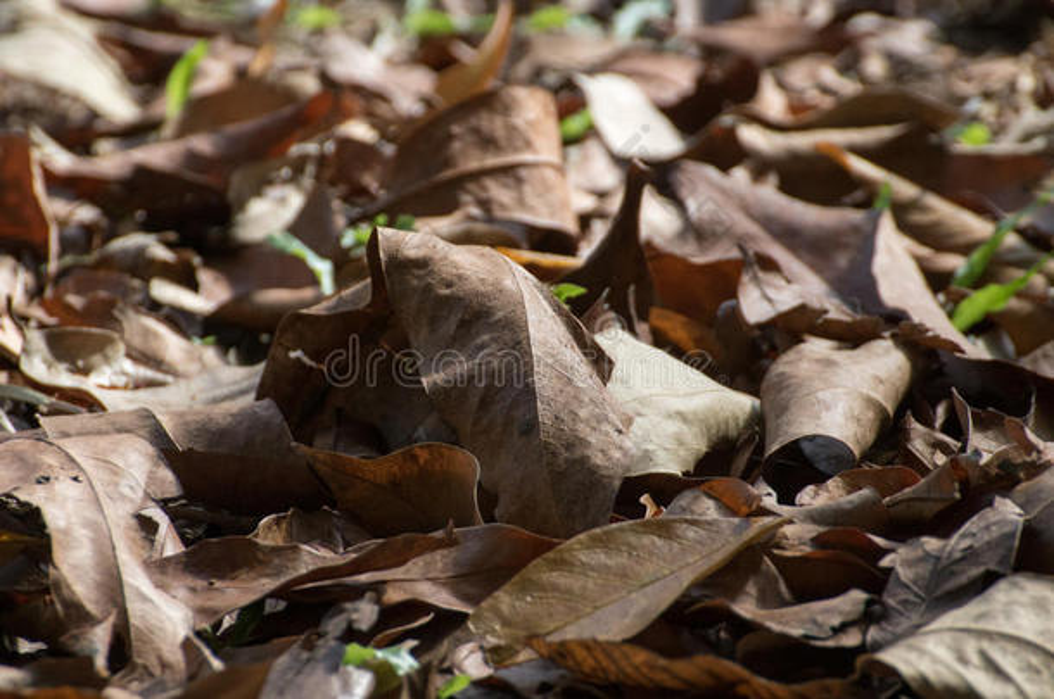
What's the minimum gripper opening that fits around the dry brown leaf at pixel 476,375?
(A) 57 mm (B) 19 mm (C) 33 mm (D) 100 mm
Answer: (A)
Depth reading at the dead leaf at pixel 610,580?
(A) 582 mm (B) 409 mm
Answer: (B)
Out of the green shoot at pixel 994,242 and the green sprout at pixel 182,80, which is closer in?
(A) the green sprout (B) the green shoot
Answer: (B)
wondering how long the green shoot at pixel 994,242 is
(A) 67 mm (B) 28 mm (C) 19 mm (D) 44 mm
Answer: (D)
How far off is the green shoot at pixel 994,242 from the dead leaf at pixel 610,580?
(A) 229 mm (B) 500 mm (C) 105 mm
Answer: (A)
